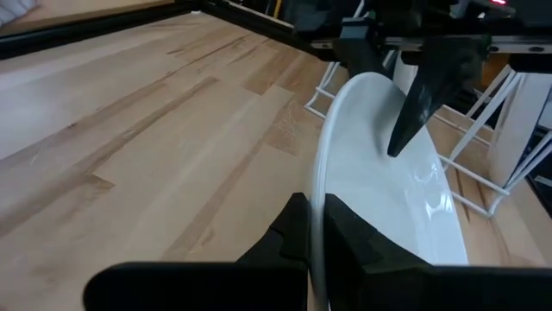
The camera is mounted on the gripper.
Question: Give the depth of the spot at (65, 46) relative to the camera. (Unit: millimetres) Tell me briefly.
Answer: In camera coordinates, the spot at (65, 46) has a depth of 391 mm.

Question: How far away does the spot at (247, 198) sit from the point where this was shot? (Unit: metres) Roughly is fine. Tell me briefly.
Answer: The estimated depth of the spot at (247, 198) from the camera is 0.27 m.

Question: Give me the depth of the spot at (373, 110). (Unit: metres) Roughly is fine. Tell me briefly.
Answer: The spot at (373, 110) lies at roughly 0.18 m from the camera.

